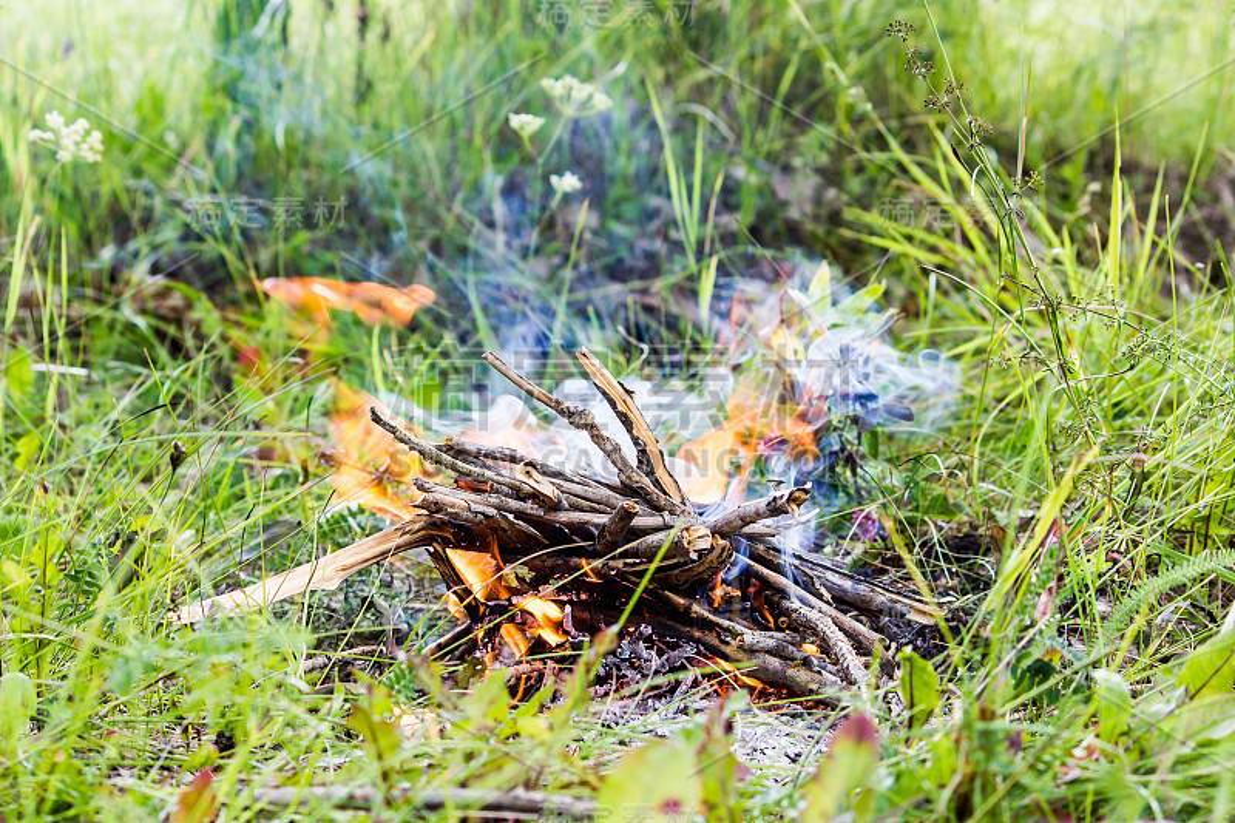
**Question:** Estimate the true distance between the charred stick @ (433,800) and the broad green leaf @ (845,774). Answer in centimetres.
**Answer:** 23.6 cm.

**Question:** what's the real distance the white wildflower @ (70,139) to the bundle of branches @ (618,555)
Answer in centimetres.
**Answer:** 78.9 cm.

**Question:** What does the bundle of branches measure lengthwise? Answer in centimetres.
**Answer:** 54.8 cm.

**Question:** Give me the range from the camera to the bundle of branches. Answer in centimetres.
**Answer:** 93.3 cm.

